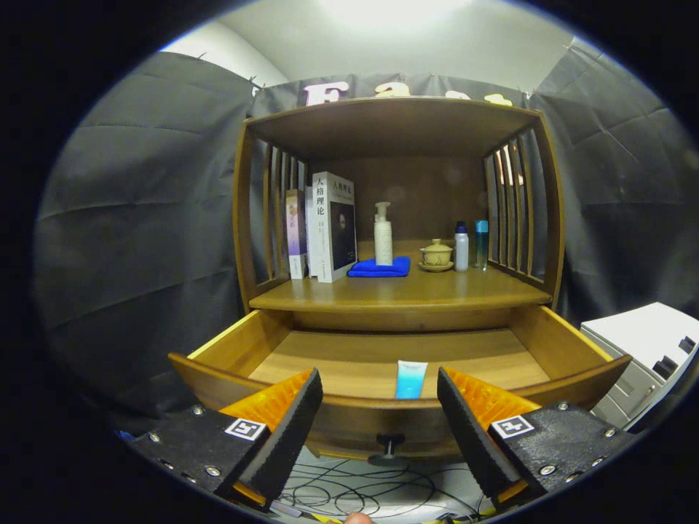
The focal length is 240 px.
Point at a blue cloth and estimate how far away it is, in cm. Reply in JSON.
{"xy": [365, 268], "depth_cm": 55.1}
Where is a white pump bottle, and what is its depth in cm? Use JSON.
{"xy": [381, 226], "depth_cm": 56.7}
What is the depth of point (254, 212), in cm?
89.0
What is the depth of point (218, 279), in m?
0.85
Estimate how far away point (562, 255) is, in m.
0.30
